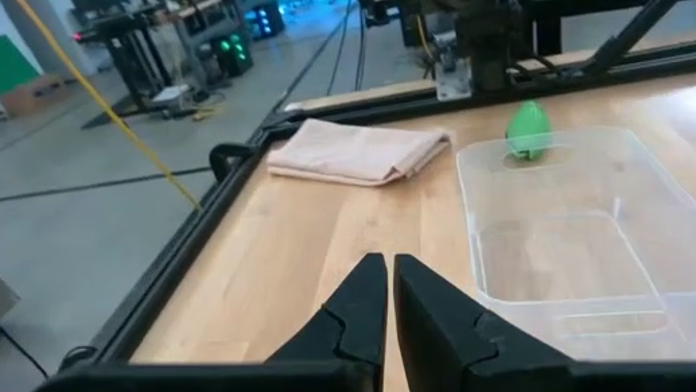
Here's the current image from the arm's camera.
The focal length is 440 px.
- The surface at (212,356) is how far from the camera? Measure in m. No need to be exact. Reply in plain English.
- That's 0.36 m.
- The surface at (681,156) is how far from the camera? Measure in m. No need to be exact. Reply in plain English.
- That's 0.44 m.
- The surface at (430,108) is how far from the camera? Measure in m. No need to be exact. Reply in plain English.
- That's 0.68 m.
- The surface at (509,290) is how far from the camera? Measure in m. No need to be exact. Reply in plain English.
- That's 0.35 m.
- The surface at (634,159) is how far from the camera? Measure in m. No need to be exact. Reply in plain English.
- That's 0.42 m.
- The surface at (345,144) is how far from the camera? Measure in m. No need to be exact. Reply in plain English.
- That's 0.62 m.
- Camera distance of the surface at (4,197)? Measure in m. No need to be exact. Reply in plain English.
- The depth is 3.47 m.
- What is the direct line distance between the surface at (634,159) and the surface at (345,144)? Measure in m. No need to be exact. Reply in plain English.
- roughly 0.35 m
